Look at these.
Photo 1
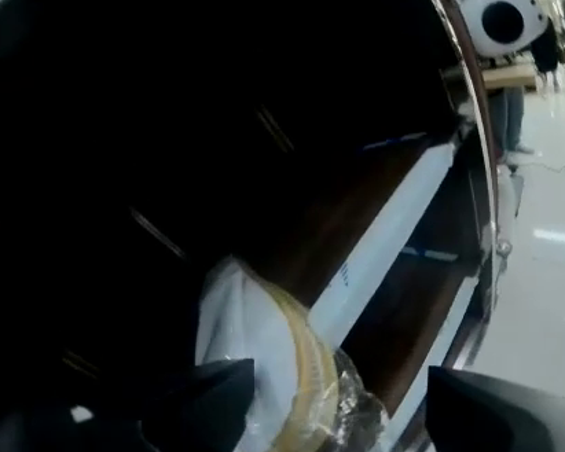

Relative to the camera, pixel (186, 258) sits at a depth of 46.6cm.
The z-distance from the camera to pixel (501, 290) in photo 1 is 45.5cm.
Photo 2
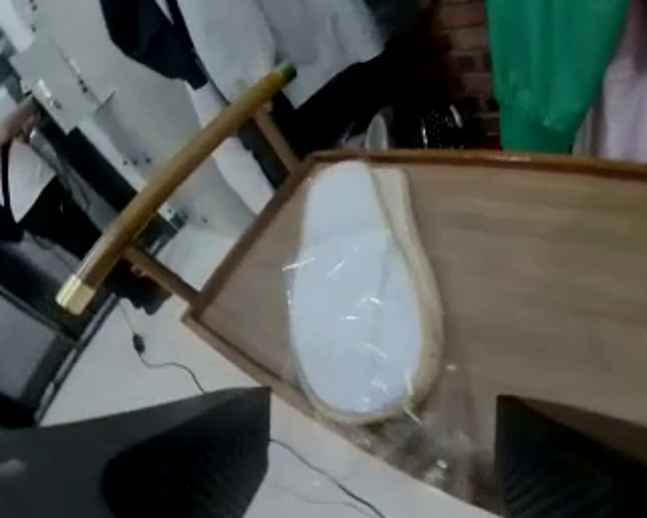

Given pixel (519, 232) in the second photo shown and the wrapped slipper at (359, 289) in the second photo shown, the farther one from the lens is pixel (519, 232) in the second photo shown.
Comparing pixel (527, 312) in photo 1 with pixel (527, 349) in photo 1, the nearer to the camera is pixel (527, 349) in photo 1.
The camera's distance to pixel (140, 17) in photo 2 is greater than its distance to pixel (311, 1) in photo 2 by 7.8cm.
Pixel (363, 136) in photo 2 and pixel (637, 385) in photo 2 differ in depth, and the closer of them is pixel (637, 385) in photo 2.
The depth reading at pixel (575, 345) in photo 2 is 15.3cm.
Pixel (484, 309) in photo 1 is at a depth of 35.4cm.
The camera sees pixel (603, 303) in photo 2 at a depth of 15.4cm.
